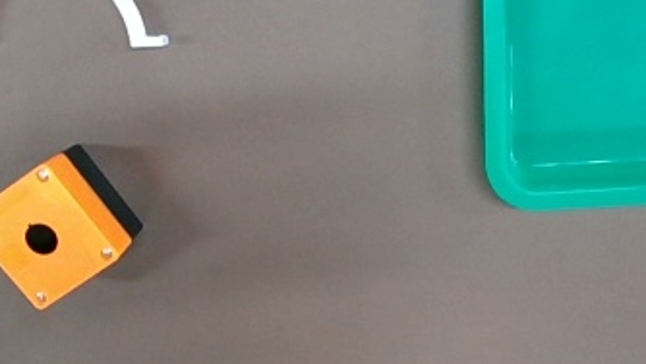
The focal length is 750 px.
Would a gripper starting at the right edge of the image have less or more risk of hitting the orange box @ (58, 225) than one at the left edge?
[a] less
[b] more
[a] less
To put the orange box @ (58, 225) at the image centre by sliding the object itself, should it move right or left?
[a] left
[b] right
[b] right
